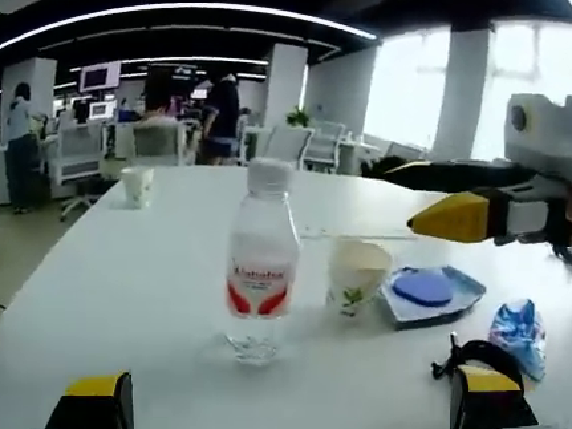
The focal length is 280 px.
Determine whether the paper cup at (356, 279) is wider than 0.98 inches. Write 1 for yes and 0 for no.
1
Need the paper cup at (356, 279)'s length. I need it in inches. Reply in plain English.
close to 3.5 inches
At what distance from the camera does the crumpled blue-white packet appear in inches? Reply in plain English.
About 11.4 inches from the camera.
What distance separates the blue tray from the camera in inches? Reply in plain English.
Looks like 14.4 inches.
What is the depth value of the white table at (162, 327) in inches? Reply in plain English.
Looks like 10.7 inches.
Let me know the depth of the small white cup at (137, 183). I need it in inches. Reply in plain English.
Its depth is about 20.8 inches.
